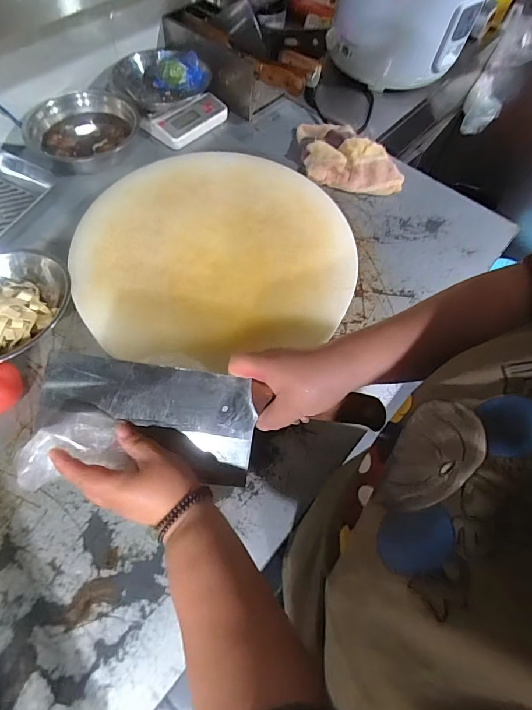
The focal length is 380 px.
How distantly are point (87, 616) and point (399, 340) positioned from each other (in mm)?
417

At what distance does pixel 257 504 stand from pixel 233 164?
0.526 m

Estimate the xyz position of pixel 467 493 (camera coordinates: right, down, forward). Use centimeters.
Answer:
(9.6, 6.5, 20.0)

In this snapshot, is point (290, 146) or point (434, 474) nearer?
point (434, 474)

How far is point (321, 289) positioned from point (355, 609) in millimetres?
402

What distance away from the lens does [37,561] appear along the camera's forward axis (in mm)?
425

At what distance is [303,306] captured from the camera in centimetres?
52.8

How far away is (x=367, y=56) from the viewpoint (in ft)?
2.508

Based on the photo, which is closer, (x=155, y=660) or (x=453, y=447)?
(x=453, y=447)

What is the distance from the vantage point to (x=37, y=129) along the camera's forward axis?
593mm

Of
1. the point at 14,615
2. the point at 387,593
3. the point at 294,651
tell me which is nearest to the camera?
the point at 387,593

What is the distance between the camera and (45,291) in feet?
1.786

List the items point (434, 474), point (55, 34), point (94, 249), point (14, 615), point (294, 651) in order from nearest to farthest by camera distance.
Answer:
point (434, 474), point (294, 651), point (14, 615), point (94, 249), point (55, 34)

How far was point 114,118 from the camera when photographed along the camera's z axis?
0.689m

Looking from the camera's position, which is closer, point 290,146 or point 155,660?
point 155,660

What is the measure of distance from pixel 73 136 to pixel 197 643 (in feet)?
2.626

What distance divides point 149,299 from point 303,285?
0.714 feet

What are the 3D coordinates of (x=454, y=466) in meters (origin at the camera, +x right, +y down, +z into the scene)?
(0.098, 0.056, 0.214)

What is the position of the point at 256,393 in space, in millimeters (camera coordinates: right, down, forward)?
(-10, 33, 366)

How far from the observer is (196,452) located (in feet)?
1.208

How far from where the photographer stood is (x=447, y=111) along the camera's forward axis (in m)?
1.066

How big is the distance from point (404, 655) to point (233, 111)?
88.7 centimetres

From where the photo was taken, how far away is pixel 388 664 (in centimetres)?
18.1
